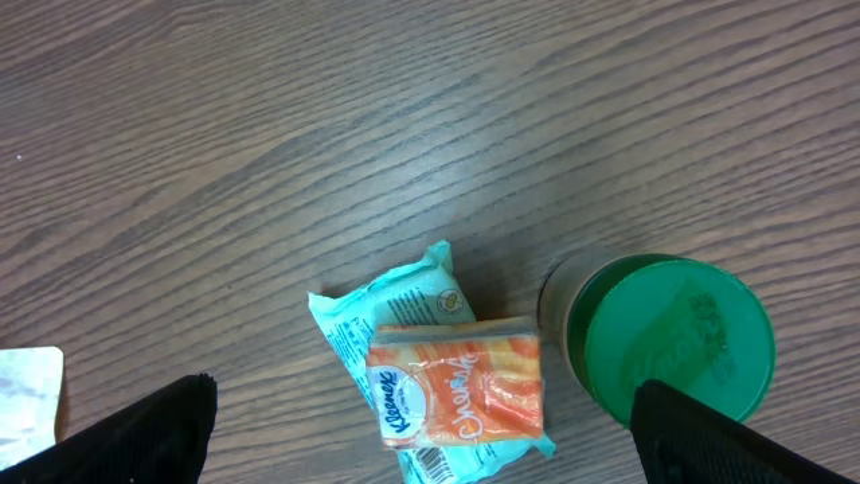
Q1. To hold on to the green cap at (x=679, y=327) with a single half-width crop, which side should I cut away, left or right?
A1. left

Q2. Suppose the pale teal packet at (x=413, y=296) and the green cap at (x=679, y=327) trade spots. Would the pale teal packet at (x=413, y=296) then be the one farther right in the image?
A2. yes

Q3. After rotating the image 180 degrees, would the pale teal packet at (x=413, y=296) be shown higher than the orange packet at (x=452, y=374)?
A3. no

